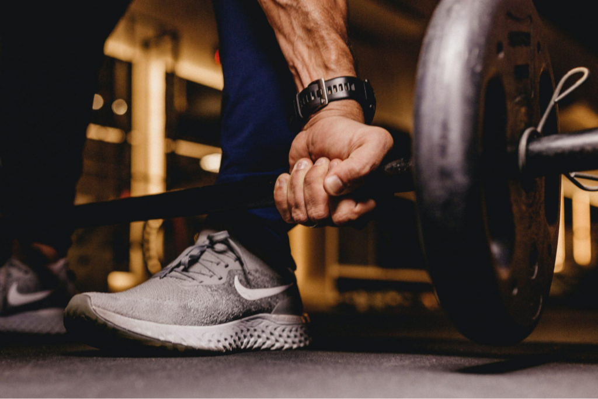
**Question:** Any idea how wide the gray sneaker @ x=199, y=304 is?
**Answer:** 121 mm

**Question:** Tell me the actual length of the textured outsole @ x=183, y=334.
**Answer:** 257 mm

**Question:** Work out how long the gray sneaker @ x=199, y=304 is.
**Answer:** 260 mm

**Question:** So how far away from us is the gray sneaker @ x=199, y=304 in this picture?
**Answer:** 803 mm

**Question:** Between the gray sneaker @ x=199, y=304 and the textured outsole @ x=183, y=334, how far is it?
**Answer:** 39 mm

